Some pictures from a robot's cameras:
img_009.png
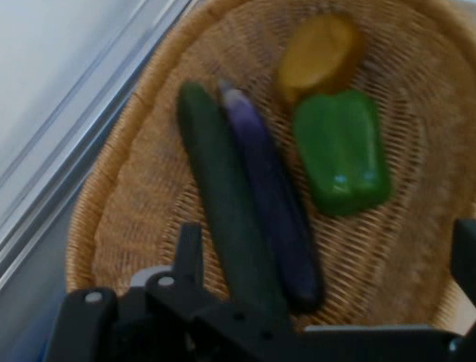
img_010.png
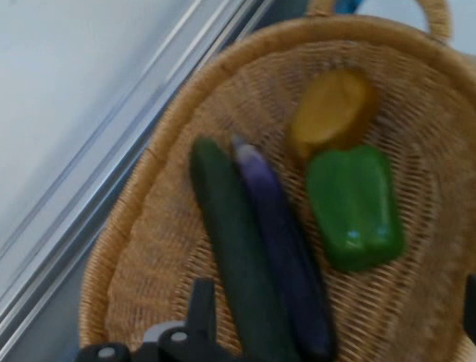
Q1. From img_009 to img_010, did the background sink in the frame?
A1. Yes.

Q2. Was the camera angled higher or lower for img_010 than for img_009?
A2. Higher.

